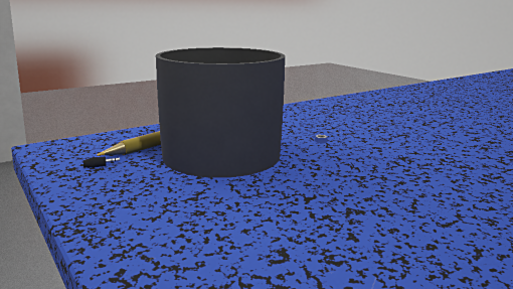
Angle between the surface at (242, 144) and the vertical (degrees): 2
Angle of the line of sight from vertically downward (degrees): 71
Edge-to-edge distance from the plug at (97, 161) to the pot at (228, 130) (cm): 4.3
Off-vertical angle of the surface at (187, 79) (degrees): 0
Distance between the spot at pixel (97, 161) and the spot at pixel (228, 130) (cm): 14.1
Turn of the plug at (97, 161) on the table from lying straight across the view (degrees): 22
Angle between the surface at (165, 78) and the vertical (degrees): 0
